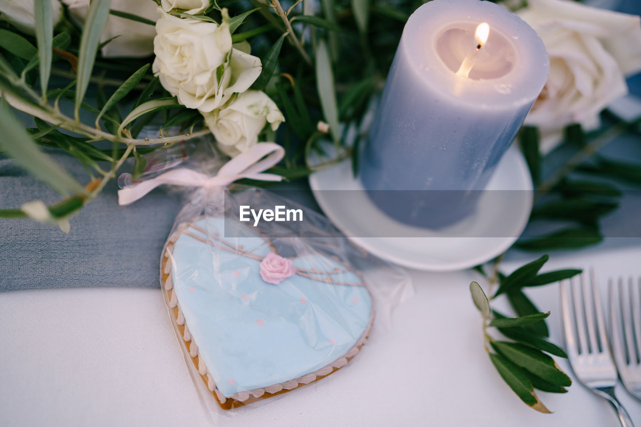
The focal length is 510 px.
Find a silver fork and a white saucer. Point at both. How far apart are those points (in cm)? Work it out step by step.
Silver fork: pixel (589, 340), depth ~ 24.2 cm
White saucer: pixel (428, 240), depth ~ 26.0 cm
Gap across the image ~ 8.6 cm
Depth gap = 26.0 - 24.2 = 1.8 cm
Distance = sqrt(gap across the image**2 + depth gap**2) = sqrt(8.6**2 + 1.8**2) = 8.8 cm
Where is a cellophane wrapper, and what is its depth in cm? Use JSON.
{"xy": [267, 295], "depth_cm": 21.7}
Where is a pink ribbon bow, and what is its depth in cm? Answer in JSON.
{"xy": [220, 179], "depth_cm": 23.5}
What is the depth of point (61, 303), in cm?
21.7
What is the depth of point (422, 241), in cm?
26.0
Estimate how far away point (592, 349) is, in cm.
23.8
